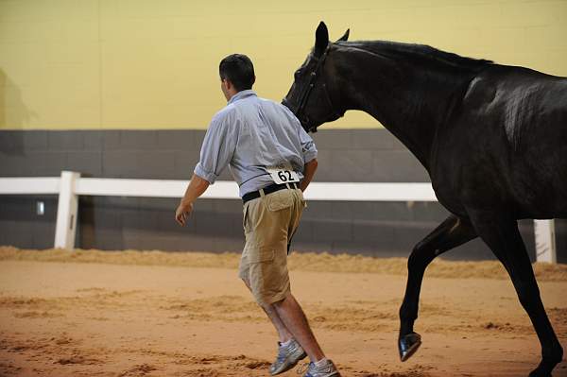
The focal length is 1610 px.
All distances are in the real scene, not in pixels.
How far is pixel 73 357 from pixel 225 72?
2.25 meters

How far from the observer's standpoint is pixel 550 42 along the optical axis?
16516mm

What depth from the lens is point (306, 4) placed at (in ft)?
59.1

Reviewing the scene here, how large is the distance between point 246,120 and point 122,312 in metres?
5.17

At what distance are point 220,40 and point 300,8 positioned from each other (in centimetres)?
113

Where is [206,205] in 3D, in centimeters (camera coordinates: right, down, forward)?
(-91, 20, 1906)

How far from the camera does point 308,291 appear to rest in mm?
14695

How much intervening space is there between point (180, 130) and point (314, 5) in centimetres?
231

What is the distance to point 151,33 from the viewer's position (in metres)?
19.1

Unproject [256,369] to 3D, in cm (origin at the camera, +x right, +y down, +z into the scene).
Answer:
(-15, 100, 883)

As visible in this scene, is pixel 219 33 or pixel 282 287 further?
pixel 219 33

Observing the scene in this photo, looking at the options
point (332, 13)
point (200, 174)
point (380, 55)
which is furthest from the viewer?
point (332, 13)

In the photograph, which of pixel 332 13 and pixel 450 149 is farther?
pixel 332 13

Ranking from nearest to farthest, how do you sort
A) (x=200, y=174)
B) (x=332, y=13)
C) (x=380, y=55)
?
(x=200, y=174) → (x=380, y=55) → (x=332, y=13)

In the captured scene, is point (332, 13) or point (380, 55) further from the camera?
point (332, 13)

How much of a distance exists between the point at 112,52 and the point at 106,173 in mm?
1473

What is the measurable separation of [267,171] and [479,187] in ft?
3.73

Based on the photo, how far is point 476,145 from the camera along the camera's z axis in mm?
8258

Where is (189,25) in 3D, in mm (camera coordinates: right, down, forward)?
(-1102, -1905, 18859)

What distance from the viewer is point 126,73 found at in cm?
1923

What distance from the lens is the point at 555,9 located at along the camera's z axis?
16.5m

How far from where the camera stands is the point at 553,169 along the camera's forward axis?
7.85 m

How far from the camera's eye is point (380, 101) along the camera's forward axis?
9.27 m
